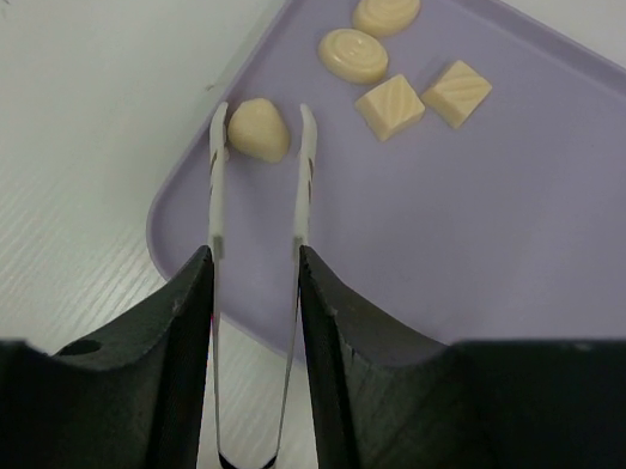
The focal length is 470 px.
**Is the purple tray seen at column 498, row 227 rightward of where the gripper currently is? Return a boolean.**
True

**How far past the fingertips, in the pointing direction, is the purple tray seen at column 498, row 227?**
6.3cm.

